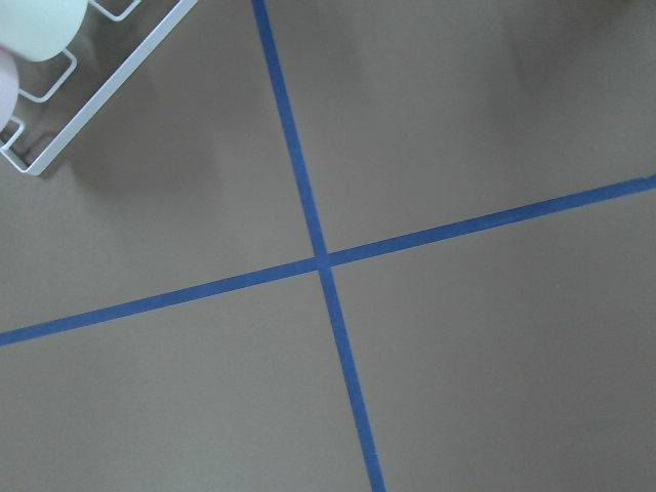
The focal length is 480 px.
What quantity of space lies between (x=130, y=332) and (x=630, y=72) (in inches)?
16.15

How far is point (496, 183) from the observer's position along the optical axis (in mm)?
340

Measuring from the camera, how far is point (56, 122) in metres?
0.37

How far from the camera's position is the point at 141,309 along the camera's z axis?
36.4cm

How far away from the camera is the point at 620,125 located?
33.2cm

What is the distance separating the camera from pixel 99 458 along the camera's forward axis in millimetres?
365

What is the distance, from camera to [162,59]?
36.7 centimetres

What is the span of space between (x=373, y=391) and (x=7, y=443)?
291 mm

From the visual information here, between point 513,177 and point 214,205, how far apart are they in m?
0.22

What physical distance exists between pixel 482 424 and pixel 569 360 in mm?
76

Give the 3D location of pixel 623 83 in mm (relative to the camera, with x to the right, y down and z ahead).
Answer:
(207, -116, 333)

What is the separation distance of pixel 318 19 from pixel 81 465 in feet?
1.26

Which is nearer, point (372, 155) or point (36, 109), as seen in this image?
point (372, 155)

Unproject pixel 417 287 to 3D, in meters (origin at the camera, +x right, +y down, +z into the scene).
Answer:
(0.064, 0.028, 0.344)

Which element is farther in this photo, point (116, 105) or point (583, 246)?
point (116, 105)

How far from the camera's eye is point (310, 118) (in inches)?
13.95

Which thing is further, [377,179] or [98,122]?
[98,122]

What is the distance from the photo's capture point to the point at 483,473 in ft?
1.10

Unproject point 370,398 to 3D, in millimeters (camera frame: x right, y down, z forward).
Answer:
(30, 108, 345)

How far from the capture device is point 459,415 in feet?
1.11

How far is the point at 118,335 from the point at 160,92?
18.9 centimetres
